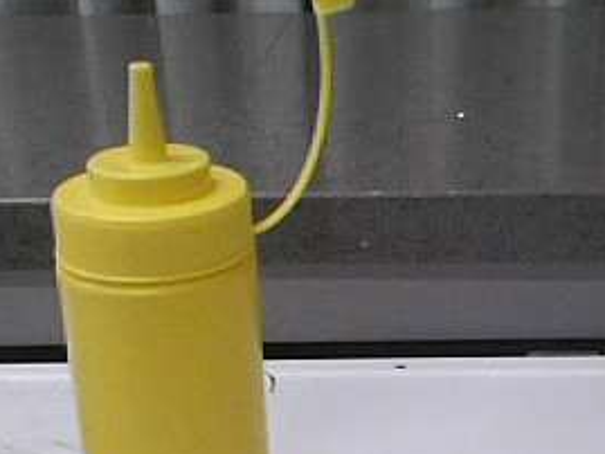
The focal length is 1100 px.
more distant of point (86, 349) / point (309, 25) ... point (309, 25)
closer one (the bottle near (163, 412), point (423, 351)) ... the bottle near (163, 412)
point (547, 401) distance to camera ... 0.542 meters
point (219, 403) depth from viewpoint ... 0.341 meters
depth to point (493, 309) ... 0.590 meters
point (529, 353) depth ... 0.599 meters
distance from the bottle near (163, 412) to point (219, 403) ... 0.018 meters
